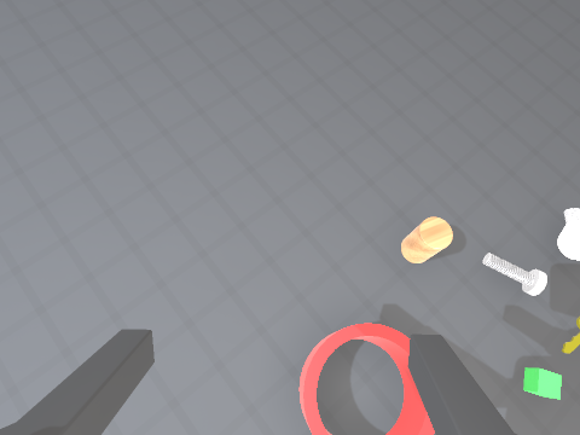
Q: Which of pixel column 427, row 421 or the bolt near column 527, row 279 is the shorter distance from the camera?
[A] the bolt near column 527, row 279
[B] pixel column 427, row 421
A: B
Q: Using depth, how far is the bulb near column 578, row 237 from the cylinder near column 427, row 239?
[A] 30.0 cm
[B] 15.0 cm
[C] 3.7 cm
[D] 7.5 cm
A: B
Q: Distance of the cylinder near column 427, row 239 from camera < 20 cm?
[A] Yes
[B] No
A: B
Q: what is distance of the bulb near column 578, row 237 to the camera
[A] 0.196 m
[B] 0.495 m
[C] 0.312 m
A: C
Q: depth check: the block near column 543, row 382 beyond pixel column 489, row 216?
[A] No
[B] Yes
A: A
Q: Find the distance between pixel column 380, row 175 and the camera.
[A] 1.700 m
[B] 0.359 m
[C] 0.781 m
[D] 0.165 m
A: B
